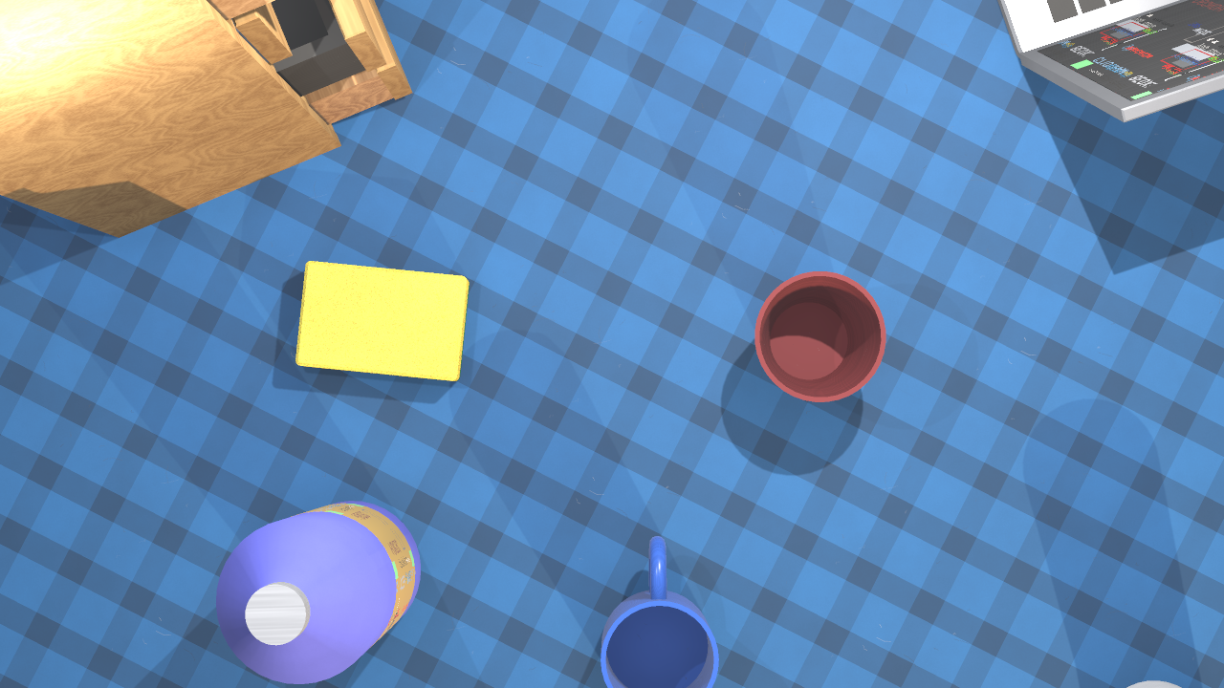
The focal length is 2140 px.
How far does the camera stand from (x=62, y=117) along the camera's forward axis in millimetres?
997

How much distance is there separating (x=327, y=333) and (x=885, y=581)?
387 millimetres

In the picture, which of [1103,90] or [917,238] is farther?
[917,238]

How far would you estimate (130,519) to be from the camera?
4.480 feet

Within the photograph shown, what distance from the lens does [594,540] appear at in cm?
136.5

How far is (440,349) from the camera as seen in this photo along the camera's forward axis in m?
1.339

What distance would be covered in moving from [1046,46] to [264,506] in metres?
0.579

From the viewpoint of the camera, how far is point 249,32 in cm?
103.6

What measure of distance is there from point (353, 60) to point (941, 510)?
0.473 metres

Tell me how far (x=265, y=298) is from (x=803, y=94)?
37.0 cm

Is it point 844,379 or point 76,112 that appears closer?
point 76,112

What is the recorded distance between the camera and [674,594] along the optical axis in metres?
1.344

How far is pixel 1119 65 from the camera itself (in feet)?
4.143

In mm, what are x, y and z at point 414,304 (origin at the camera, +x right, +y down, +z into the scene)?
(-124, -25, 1340)

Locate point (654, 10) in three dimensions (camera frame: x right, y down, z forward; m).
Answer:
(0.027, -0.215, 1.377)

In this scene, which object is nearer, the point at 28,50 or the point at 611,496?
the point at 28,50

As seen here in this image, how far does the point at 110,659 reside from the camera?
1362mm
